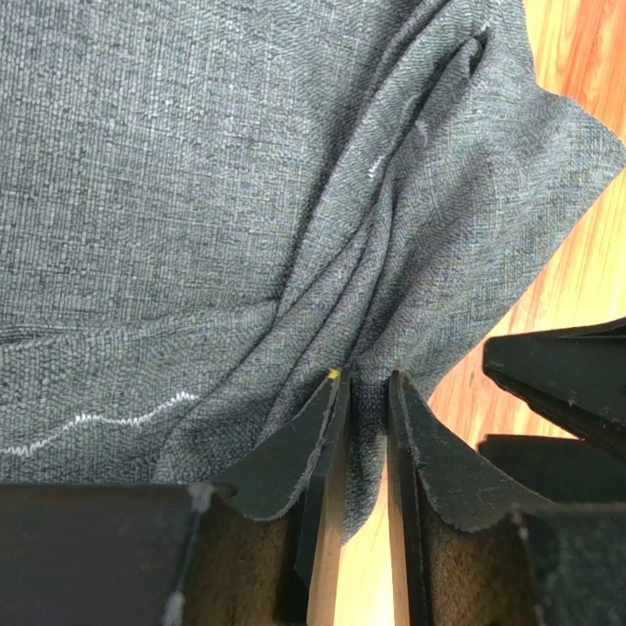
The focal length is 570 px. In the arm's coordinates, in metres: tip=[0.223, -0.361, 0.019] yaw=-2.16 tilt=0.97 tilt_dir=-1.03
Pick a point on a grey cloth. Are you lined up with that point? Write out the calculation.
Grey cloth: at (169, 203)
Spot straight below the gripper: (366, 390)
Offset right in the image ≈ -0.046 m
Offset up in the image ≈ 0.047 m
Image right, in the arm's axes = (cos(yaw), sin(yaw)) = (cos(-2.16), sin(-2.16)) = (-0.556, -0.831)
Image up, in the arm's axes = (-sin(yaw), cos(yaw)) = (0.831, -0.556)
Move = offset right × image right + offset up × image up = -0.046 × (-0.556, -0.831) + 0.047 × (0.831, -0.556) = (0.065, 0.012) m
Goal = tip + move = (0.223, -0.361) + (0.065, 0.012) = (0.288, -0.349) m
Distance to move = √(0.065² + 0.012²) = 0.066 m
Lined up (within 0.02 m)? 0.066 ≥ 0.02, so no
